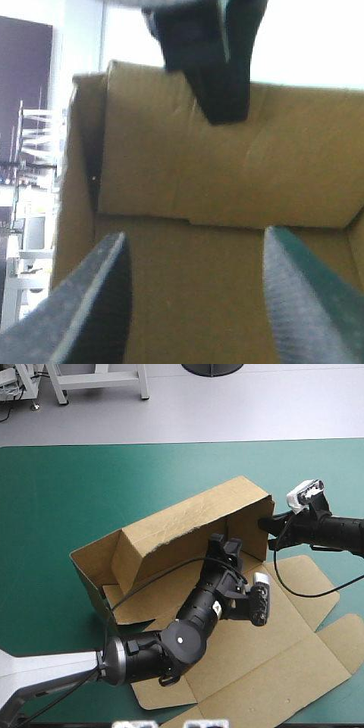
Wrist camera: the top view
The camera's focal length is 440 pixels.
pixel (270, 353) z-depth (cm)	24.0
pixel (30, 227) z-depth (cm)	361.3
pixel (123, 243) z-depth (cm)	11.1
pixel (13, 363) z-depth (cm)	6.7
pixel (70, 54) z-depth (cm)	413.2
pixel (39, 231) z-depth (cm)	363.2
